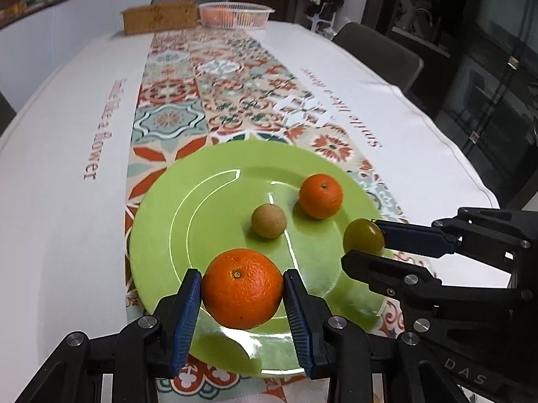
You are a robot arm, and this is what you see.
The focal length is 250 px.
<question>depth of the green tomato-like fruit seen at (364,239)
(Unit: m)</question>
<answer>0.133 m</answer>
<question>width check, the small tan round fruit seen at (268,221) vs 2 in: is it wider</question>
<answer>no</answer>
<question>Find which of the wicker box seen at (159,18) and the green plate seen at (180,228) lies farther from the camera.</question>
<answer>the wicker box</answer>
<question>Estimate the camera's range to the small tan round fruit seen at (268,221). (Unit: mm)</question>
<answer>196 mm</answer>
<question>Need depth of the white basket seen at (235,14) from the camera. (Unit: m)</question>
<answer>0.651 m</answer>
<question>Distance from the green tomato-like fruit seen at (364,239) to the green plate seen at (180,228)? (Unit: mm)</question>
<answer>141 mm</answer>
